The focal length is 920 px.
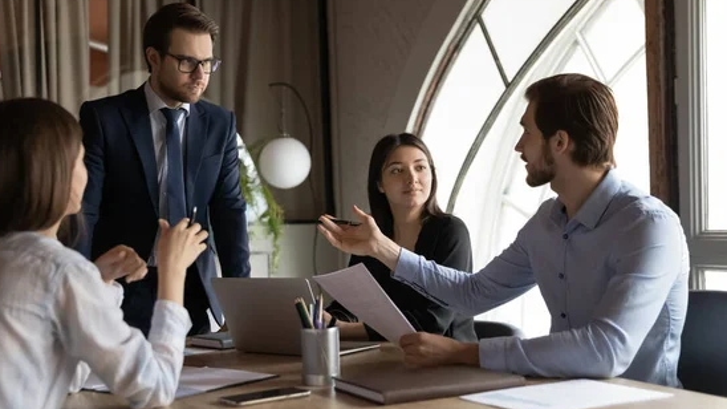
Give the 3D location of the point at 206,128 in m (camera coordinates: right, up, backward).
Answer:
(-0.50, 0.24, -2.90)

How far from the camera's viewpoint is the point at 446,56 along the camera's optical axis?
4111mm

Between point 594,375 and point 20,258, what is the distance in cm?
103

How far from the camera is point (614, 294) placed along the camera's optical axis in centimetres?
177

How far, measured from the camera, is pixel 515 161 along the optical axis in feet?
15.2

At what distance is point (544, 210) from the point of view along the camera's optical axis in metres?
2.16

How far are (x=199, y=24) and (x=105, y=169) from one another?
533 mm

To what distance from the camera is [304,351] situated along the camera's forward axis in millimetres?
1763

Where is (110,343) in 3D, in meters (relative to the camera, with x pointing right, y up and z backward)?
(-0.39, -0.21, -1.42)

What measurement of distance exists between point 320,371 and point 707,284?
63.0 inches

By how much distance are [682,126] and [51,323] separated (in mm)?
2041

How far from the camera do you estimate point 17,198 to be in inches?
56.2

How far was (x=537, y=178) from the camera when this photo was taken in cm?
208

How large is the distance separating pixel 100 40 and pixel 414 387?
3795 millimetres

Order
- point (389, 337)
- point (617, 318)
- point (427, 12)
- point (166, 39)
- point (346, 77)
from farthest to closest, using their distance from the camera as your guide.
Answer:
point (346, 77), point (427, 12), point (166, 39), point (389, 337), point (617, 318)

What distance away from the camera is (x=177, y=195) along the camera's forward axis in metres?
2.83

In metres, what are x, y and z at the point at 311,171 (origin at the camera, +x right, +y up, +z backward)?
(-0.30, 0.19, -5.27)

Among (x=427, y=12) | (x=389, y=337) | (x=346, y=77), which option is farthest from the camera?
(x=346, y=77)

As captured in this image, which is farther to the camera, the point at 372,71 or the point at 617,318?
the point at 372,71

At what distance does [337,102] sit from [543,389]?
365cm

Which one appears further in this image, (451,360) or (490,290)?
(490,290)

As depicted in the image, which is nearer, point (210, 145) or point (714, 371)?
point (714, 371)

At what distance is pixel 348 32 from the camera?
16.3ft
